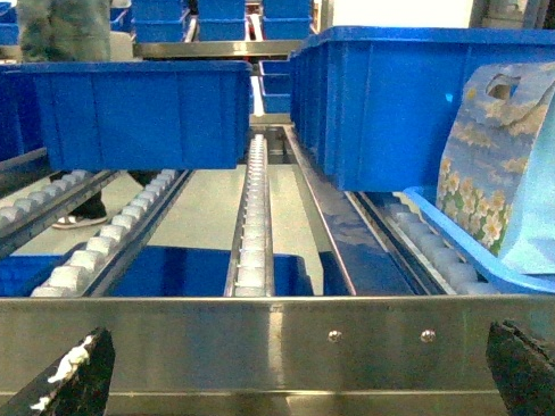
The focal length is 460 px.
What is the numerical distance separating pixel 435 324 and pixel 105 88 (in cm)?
61.9

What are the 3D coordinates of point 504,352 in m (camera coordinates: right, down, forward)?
(0.049, 0.031, 0.097)

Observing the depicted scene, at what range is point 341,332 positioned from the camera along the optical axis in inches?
10.70

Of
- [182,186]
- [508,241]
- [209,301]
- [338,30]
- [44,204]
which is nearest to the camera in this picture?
[209,301]

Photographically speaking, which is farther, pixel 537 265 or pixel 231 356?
pixel 537 265

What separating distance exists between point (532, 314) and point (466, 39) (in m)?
0.301

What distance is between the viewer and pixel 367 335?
0.273 meters

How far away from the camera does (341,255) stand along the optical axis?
342 mm

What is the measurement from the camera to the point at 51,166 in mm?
751

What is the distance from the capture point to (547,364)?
0.083 meters

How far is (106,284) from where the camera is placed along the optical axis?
15.78 inches

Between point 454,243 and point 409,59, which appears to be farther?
point 409,59

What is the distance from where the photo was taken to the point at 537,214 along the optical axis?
34.1cm

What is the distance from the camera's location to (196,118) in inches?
28.82

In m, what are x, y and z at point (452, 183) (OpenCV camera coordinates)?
(0.158, -0.022, 0.421)

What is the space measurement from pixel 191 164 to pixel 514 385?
0.699m

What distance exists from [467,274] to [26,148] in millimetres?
723

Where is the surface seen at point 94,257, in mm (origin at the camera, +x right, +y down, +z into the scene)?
(-163, 44, 401)

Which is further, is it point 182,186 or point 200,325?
point 182,186

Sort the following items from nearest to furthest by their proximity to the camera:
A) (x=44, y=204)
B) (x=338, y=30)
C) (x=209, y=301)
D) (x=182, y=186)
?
(x=209, y=301) → (x=338, y=30) → (x=44, y=204) → (x=182, y=186)

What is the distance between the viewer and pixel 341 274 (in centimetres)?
31.9

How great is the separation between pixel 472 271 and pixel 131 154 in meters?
0.568

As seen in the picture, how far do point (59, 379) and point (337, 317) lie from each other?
210 millimetres
